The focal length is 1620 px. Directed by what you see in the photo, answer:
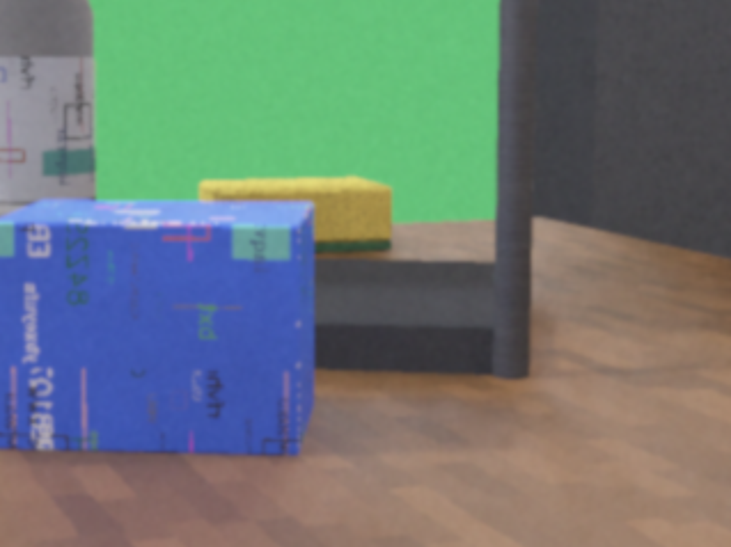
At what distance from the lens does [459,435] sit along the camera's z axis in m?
0.519

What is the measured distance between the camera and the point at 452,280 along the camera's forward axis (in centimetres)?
72.7

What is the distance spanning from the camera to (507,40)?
587 millimetres

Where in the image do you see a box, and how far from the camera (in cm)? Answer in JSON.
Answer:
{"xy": [152, 326], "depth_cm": 48.7}

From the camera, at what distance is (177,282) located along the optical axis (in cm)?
48.4

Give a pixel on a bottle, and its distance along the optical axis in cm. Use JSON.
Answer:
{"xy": [37, 44], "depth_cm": 82.9}

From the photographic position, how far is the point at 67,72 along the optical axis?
83.8 cm

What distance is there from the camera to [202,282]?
1.589ft

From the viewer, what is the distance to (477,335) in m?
0.610
